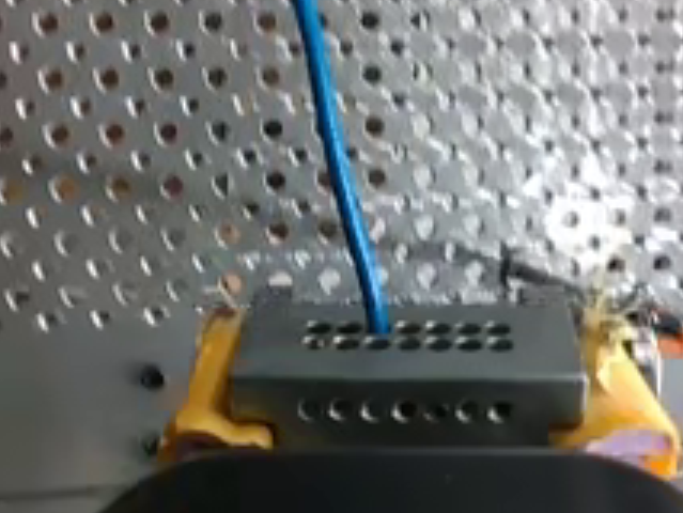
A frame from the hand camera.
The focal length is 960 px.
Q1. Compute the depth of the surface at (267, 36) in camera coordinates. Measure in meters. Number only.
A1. 0.376

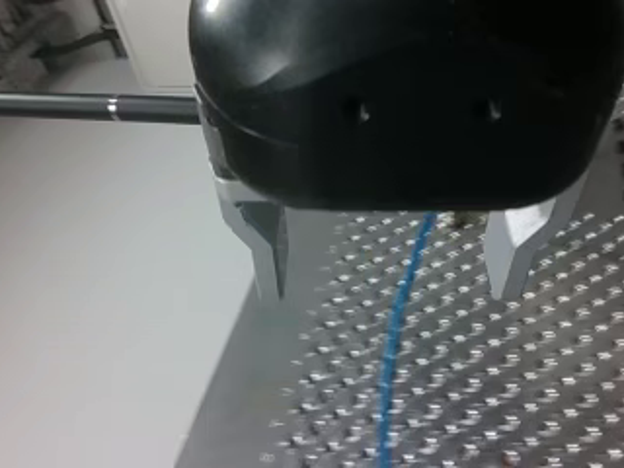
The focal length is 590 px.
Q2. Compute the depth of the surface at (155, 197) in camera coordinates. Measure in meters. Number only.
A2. 1.683

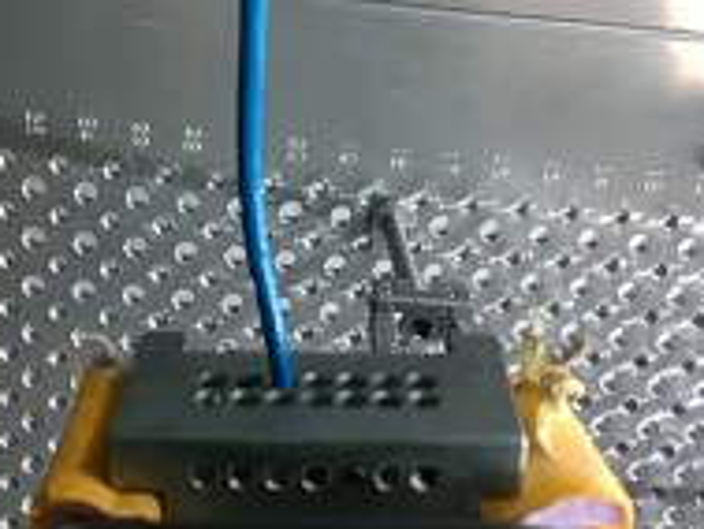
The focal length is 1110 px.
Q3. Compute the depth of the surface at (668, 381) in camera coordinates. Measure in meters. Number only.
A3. 0.473

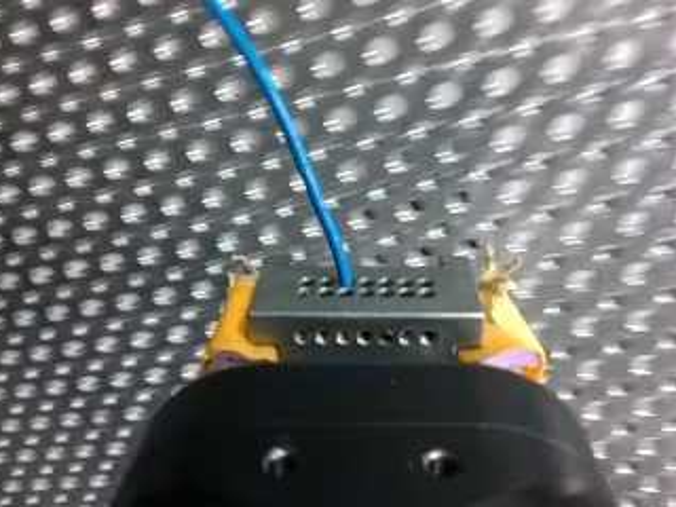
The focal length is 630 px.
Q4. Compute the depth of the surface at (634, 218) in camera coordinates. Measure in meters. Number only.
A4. 0.232

